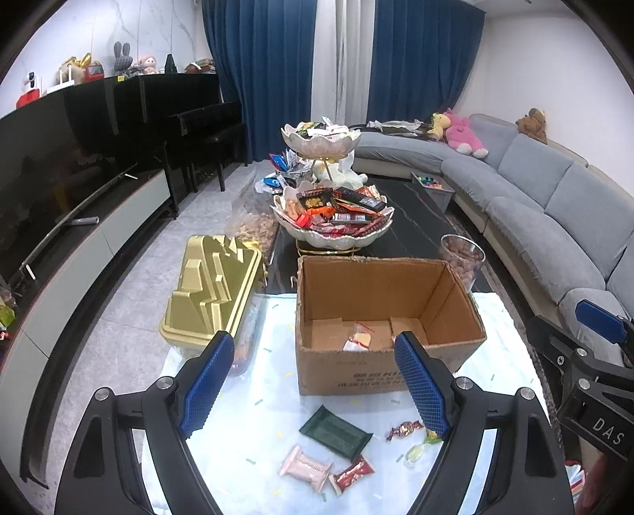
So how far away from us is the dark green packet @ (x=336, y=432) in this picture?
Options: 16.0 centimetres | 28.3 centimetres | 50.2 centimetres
28.3 centimetres
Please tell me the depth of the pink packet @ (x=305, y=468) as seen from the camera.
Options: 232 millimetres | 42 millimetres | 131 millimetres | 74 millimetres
232 millimetres
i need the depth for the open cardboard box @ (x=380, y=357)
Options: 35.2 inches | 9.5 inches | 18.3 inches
9.5 inches
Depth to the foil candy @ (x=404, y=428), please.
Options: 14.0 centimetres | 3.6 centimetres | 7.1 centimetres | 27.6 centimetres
27.6 centimetres
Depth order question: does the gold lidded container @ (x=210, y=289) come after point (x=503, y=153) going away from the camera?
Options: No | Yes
No
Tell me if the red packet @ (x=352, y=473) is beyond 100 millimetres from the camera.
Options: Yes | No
Yes
